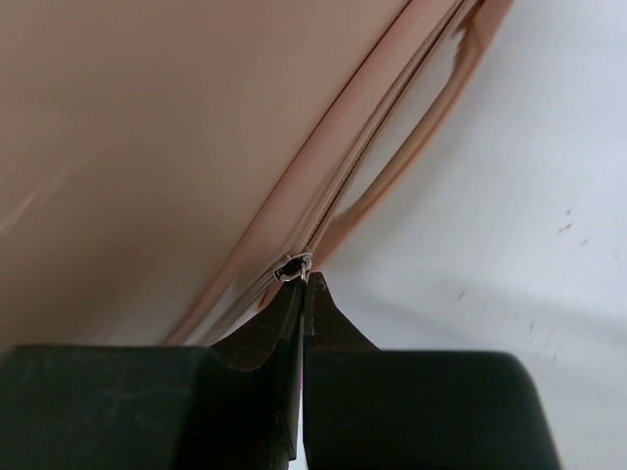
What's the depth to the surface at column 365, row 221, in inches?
10.2 in
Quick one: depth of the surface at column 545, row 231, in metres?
0.253 m
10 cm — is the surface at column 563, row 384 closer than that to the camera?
no
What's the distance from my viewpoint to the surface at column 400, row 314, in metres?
0.250 m
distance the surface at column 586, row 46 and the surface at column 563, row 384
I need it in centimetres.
23.5 cm
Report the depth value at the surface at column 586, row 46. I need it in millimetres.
271 mm
